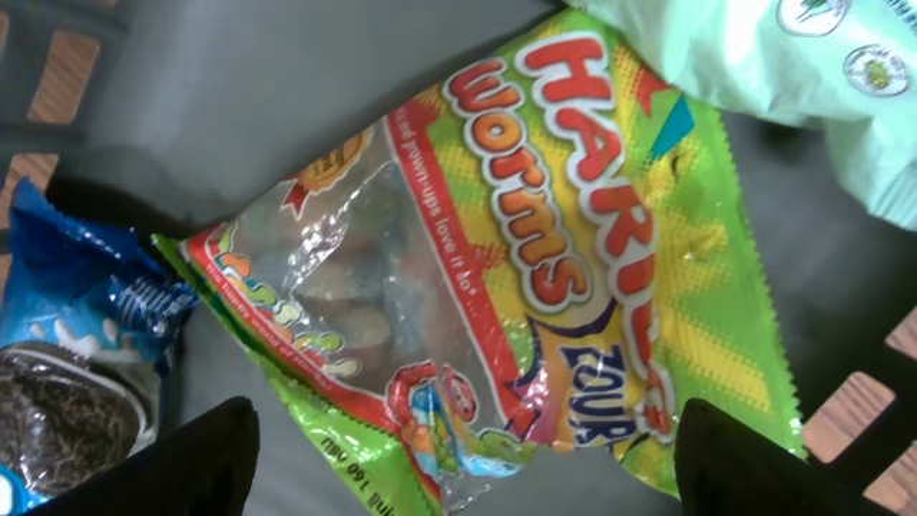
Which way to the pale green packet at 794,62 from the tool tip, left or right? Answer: Right.
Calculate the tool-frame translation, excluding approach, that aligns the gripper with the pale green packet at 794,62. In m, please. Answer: 0.076 metres to the right, then 0.067 metres up.
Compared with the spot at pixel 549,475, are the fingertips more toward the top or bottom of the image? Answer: Top.
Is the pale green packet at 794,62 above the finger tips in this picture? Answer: Yes.
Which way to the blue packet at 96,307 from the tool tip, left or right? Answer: Left.
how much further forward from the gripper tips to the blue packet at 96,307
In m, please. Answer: 0.042 metres.
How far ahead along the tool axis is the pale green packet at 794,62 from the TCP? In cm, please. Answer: 4.1 centimetres.
